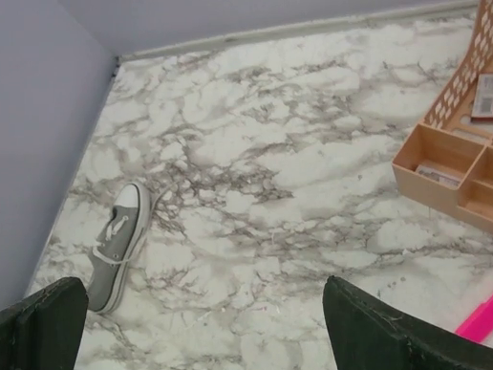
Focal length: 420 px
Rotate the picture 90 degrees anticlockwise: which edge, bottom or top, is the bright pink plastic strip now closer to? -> top
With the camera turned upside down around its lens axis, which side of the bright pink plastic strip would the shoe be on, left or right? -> right
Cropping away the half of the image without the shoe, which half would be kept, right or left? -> left
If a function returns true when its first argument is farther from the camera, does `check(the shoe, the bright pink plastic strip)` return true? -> yes
